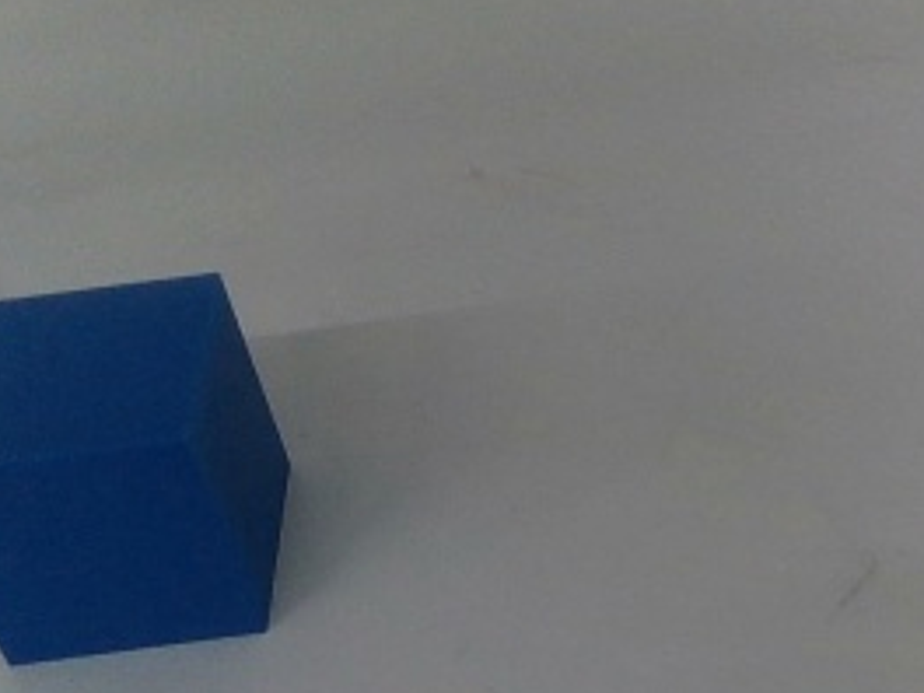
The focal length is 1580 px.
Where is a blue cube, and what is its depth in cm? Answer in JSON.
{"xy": [92, 474], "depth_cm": 27.9}
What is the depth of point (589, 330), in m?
0.373
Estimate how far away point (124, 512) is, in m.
0.287
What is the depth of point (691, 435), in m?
0.342
